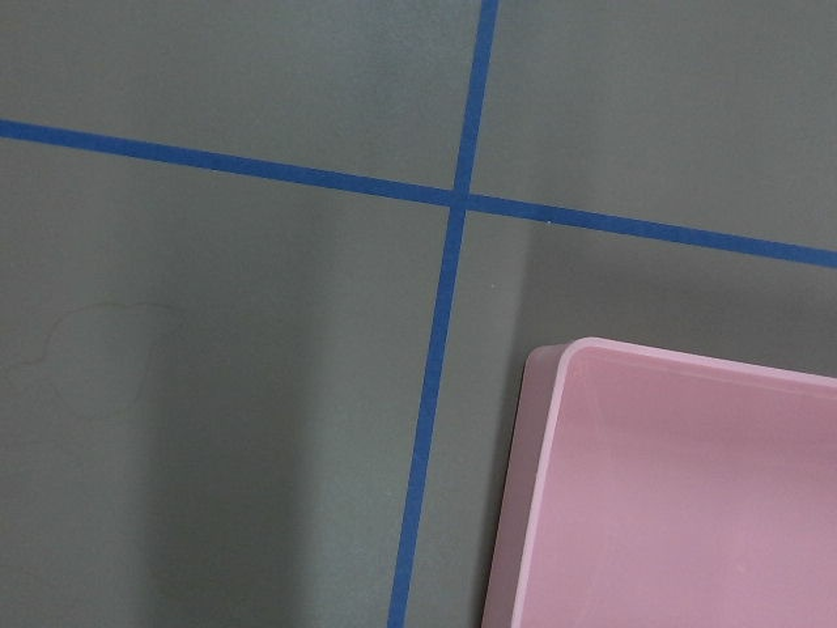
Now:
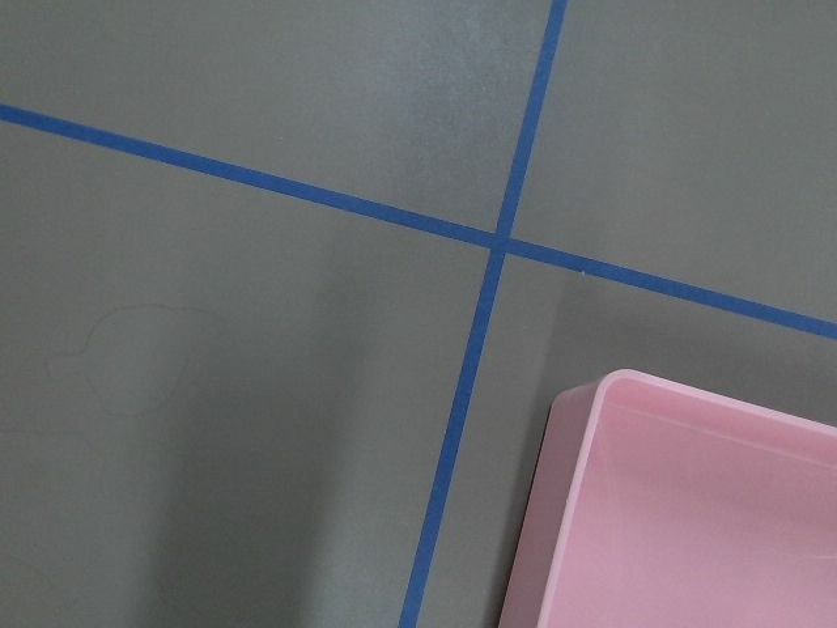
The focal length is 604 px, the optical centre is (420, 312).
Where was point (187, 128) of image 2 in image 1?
[113, 110]
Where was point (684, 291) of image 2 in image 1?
[656, 230]
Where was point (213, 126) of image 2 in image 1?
[141, 104]
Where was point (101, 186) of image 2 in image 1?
[32, 183]
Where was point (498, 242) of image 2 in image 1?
[457, 199]
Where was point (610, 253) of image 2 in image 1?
[576, 198]
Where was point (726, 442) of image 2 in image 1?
[706, 382]
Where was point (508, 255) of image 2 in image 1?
[468, 212]
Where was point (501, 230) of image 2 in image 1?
[459, 186]
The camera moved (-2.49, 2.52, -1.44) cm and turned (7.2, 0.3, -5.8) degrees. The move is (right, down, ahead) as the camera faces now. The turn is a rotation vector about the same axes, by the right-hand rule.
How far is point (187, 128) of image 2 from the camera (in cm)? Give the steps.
Match in image 1: (113, 110)
Lens distortion: small
Corrected for the turn = (113, 110) rotated by (-7.2, -0.3, 5.8) degrees = (138, 162)
Shift in x = 138 - 187 = -49 px
Pixels from centre = 138 - 420 = -282 px
Depth = (focal length · move right - pixels from centre · move ahead) / shift = (604 · (-2.49) - (-282) · (-1.44)) / (-49) = (-1503.96 - 406.08) / (-49) = -1910.04 / (-49) = 39.0 cm
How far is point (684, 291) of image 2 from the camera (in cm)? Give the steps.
Match in image 1: (656, 230)
Lens distortion: small
Corrected for the turn = (656, 230) rotated by (-7.2, -0.3, 5.8) degrees = (654, 330)
Shift in y = 330 - 291 = 39 px
Pixels from centre = 330 - 312 = 18 px
Depth = (focal length · move down - pixels from centre · move ahead) / shift = (604 · 2.52 - 18 · (-1.44)) / 39 = (1522.08 - (-25.92)) / 39 = 1548 / 39 = 39.7 cm
